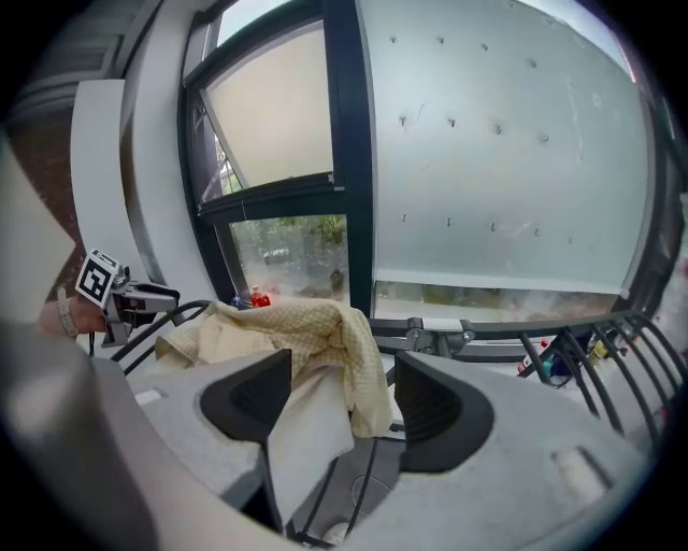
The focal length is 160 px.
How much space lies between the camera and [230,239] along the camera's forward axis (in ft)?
2.989

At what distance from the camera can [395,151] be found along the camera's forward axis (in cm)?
41.0

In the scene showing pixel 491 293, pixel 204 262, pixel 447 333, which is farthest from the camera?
pixel 204 262

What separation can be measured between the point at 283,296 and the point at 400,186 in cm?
80.5

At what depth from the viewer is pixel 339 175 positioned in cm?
41.6

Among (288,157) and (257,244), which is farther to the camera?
(257,244)

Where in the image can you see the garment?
[291, 328]

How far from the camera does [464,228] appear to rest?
441mm

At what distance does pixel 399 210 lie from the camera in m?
0.489

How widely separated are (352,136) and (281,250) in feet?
1.967

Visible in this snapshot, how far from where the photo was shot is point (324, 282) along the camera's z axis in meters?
0.760

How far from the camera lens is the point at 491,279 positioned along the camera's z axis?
472 mm

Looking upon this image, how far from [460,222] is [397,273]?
0.928 ft

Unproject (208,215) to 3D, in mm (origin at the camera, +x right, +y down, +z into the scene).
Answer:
(-678, -282, 674)

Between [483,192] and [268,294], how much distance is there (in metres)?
1.118

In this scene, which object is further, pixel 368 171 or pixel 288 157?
pixel 288 157

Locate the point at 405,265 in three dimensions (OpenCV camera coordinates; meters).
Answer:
(0.237, -0.020, 0.566)

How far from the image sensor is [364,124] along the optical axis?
319 mm
